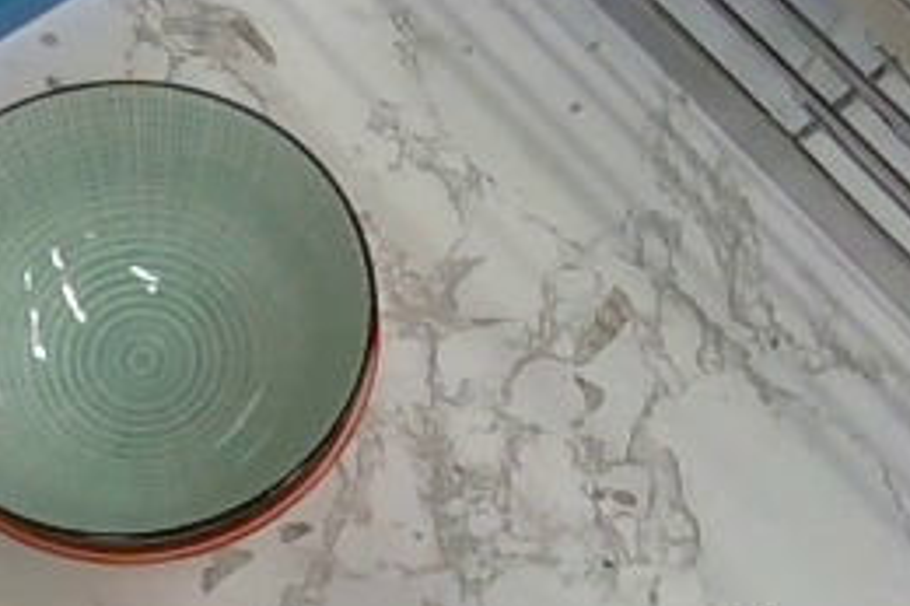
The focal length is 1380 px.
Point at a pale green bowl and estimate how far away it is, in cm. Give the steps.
Pixel: (127, 299)
Edges: (124, 85), (124, 541)
Size in pixels = 541 − 85 = 456 px
Real size ≈ 10.8 cm
Distance from the camera = focal length × real size ÷ size in pixels = 1380 × 10.8 ÷ 456 = 32.7 cm
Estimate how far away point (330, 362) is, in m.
0.32
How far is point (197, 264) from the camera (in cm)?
35.5
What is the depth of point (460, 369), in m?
0.39
